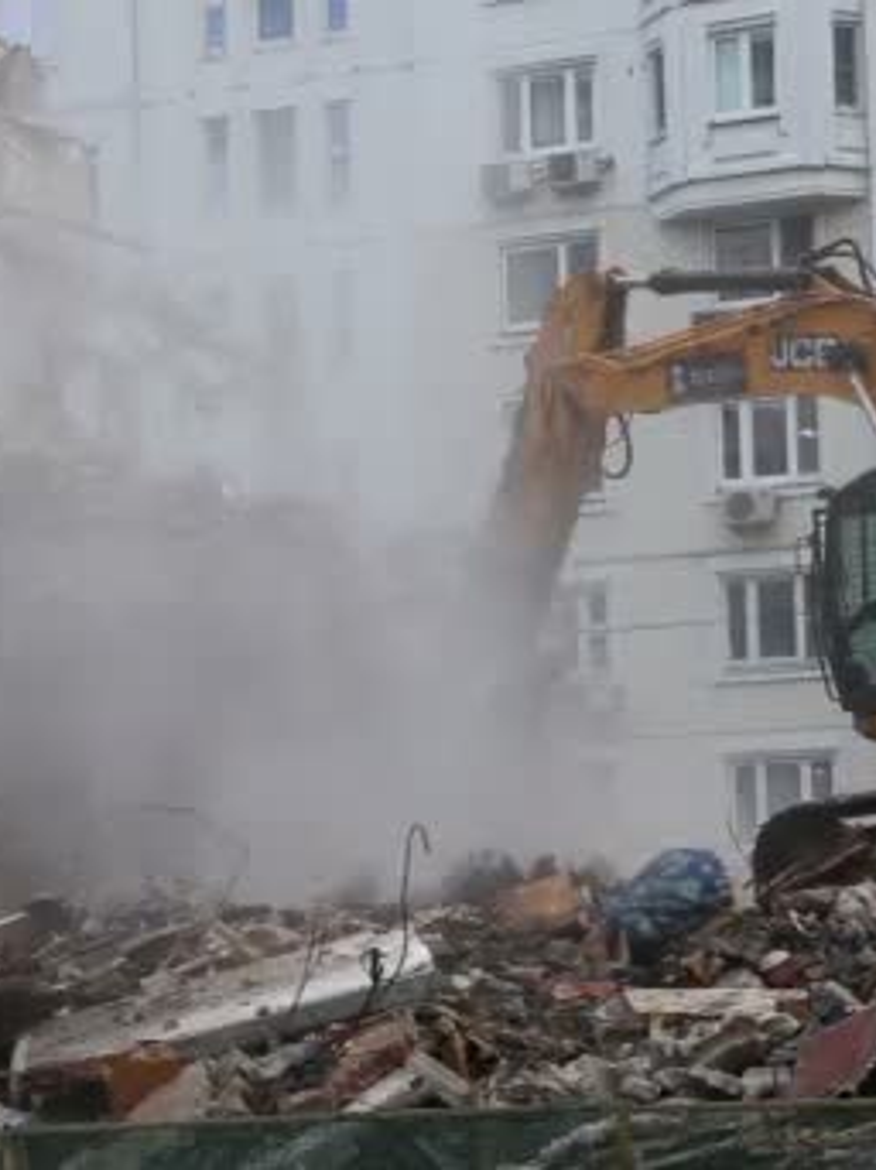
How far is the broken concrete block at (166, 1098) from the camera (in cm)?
1175.0
